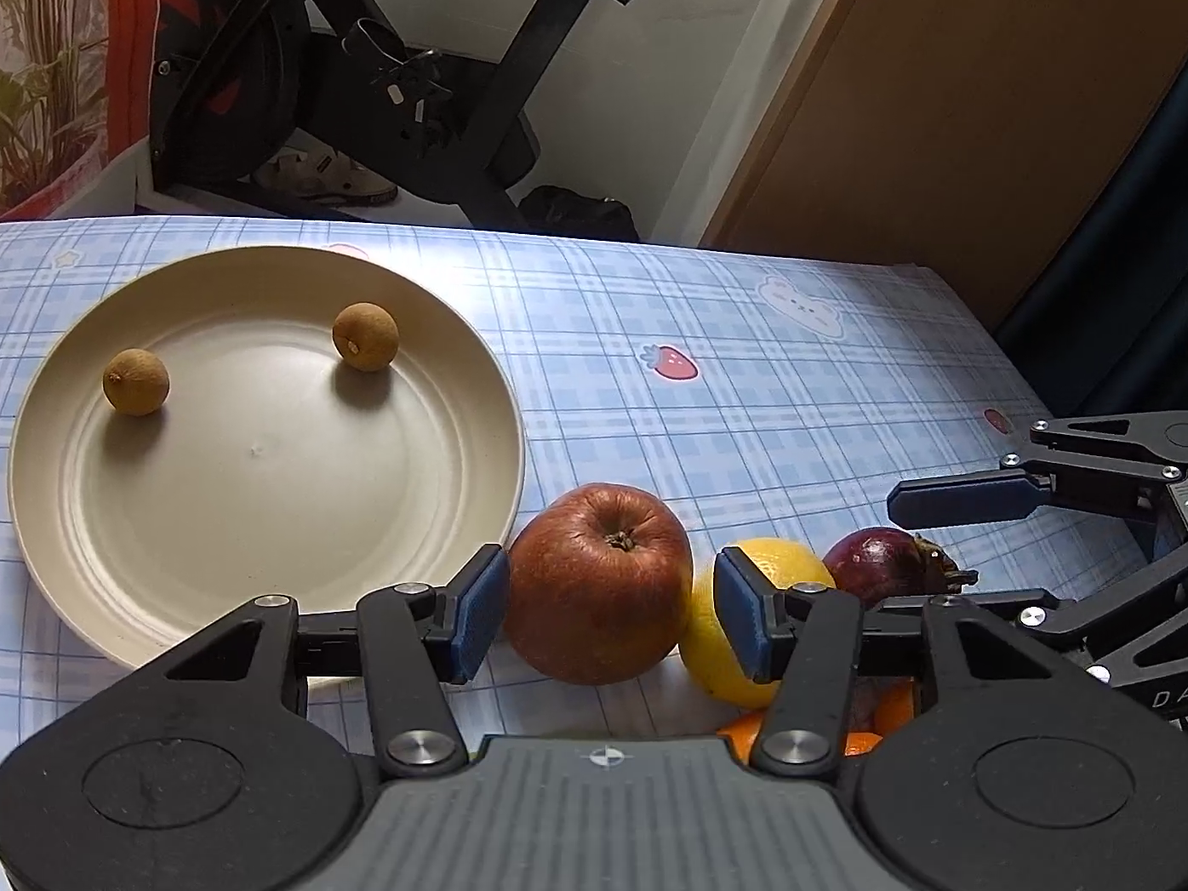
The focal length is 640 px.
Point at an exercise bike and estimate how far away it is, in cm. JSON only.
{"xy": [245, 72], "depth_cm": 78.5}
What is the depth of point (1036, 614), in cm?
12.9
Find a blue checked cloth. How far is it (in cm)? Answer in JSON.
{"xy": [770, 395], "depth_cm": 33.7}
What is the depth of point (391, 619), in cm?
9.2
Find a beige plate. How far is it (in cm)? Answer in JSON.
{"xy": [292, 471], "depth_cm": 21.1}
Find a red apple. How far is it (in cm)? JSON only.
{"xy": [600, 586], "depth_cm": 16.9}
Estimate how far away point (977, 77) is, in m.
0.418
